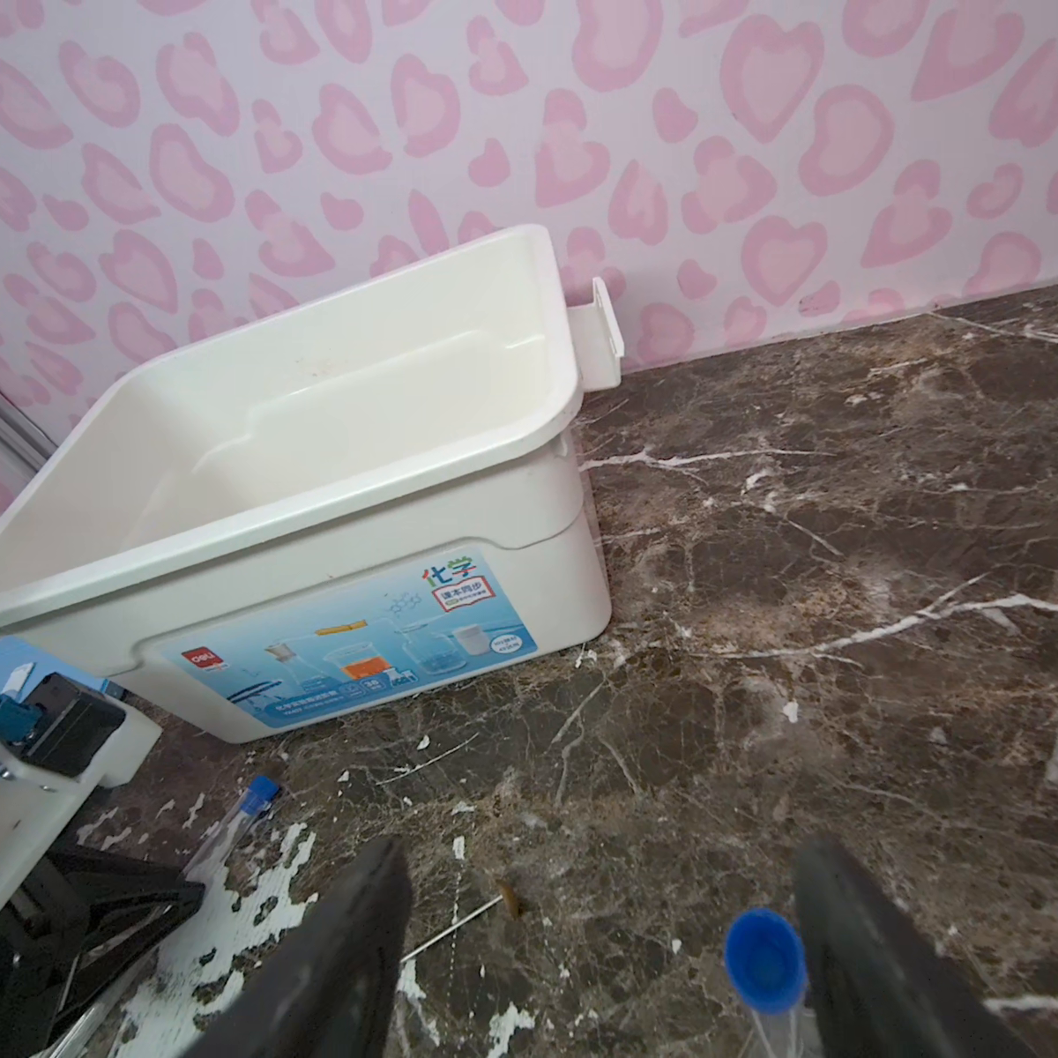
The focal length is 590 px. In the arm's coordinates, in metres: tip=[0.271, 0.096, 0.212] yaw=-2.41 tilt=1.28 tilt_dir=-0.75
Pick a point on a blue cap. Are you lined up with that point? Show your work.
Blue cap: at (763, 945)
Where the gripper would land if lowered straight down: (738, 1052)
Gap right in the image ≈ 0.023 m
Gap up in the image ≈ -0.002 m
Image right, in the arm's axes = (cos(yaw), sin(yaw)) = (cos(-2.41), sin(-2.41)) = (-0.744, -0.668)
Image up, in the arm's axes = (-sin(yaw), cos(yaw)) = (0.668, -0.744)
Move = gap right × image right + gap up × image up = 0.023 × (-0.744, -0.668) + (-0.002) × (0.668, -0.744) = (-0.018, -0.014) m
Target = tip + move = (0.271, 0.096) + (-0.018, -0.014) = (0.253, 0.082) m
Length of the move = √((-0.018)² + (-0.014)²) = 0.023 m
Lined up (within 0.02 m)? 0.023 ≥ 0.02, so no
